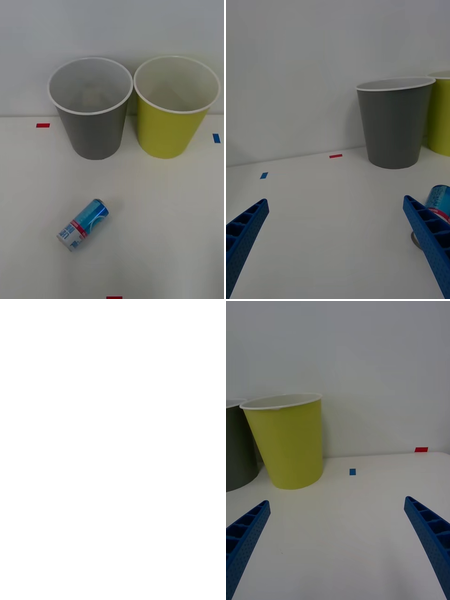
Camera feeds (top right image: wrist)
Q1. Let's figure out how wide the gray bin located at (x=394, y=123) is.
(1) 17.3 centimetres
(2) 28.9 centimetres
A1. (1)

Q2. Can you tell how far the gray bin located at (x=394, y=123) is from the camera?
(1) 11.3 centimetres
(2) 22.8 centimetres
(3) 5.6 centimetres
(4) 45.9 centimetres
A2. (4)

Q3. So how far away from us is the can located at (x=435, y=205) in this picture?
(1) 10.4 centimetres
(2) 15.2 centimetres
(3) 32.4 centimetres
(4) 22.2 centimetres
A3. (3)

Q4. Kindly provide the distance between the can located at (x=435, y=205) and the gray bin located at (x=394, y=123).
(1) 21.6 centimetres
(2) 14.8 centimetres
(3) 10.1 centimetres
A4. (1)

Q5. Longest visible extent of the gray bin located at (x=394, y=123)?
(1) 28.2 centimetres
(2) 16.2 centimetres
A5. (1)

